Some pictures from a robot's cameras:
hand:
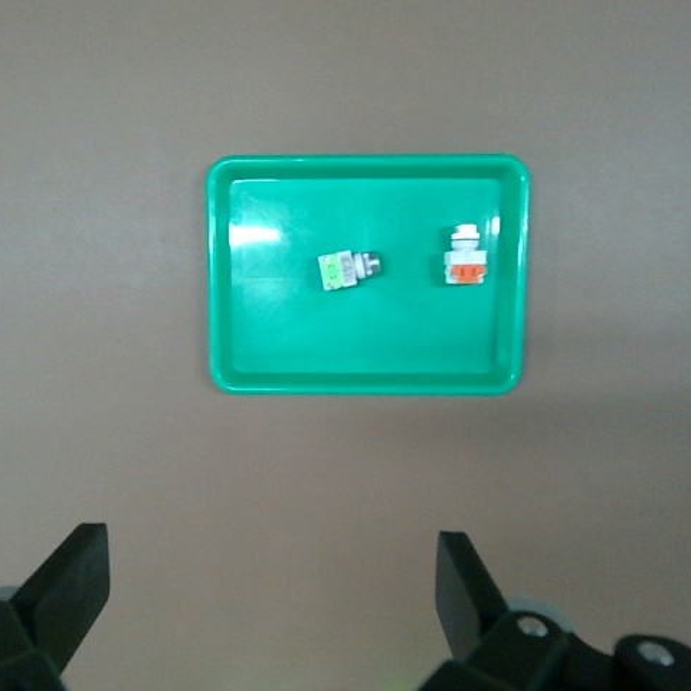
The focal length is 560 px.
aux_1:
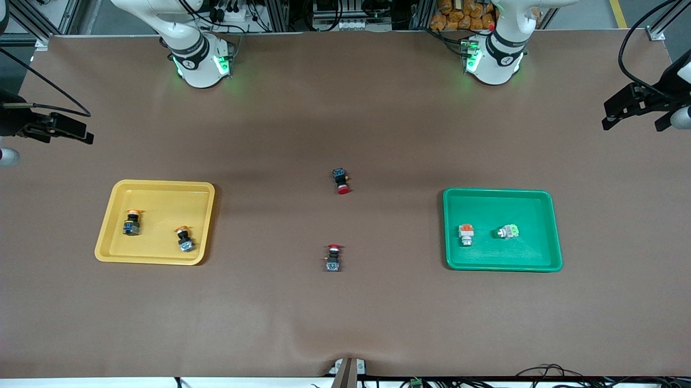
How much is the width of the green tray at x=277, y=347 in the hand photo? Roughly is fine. 34 centimeters
